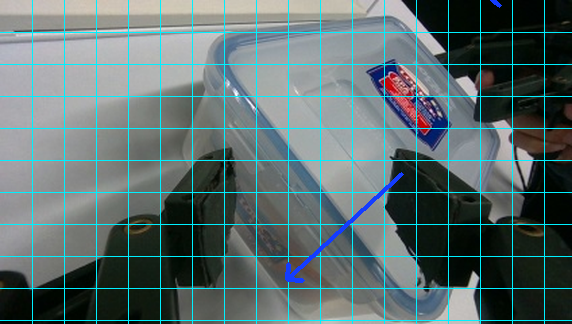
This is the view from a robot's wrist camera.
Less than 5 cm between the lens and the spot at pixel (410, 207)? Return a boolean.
false
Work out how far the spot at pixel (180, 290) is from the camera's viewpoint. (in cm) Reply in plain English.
About 12.3 cm.
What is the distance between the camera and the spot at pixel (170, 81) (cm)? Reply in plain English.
It's about 17.3 cm away.
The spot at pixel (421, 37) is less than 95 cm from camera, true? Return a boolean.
true
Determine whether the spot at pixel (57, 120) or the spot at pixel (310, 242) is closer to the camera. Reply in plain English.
The nearer one is the spot at pixel (310, 242).
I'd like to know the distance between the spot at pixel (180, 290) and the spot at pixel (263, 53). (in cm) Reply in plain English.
approx 10.7 cm
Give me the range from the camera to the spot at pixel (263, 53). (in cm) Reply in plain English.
I'd say 12.7 cm.
